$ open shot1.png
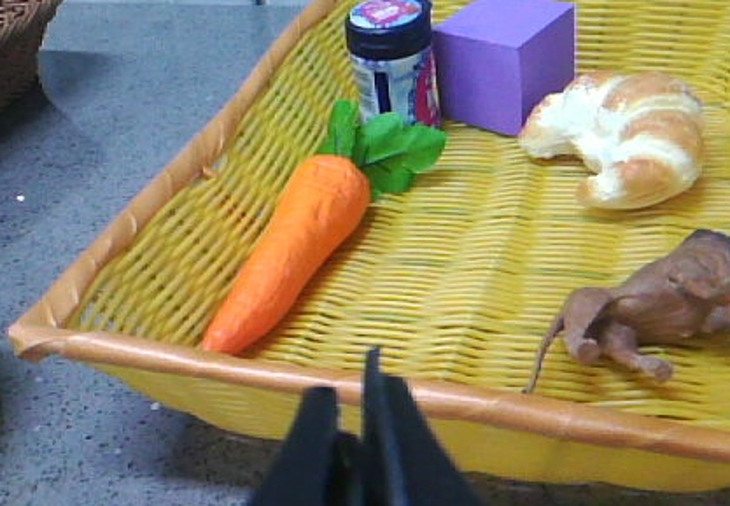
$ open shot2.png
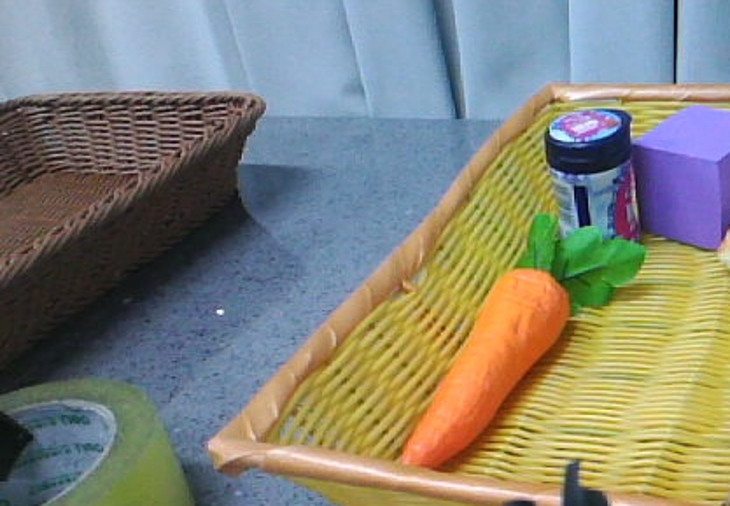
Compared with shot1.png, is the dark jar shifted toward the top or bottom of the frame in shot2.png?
bottom
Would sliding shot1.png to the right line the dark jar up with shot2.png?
yes
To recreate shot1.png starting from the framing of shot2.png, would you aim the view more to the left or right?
right
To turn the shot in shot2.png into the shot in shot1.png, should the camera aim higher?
no
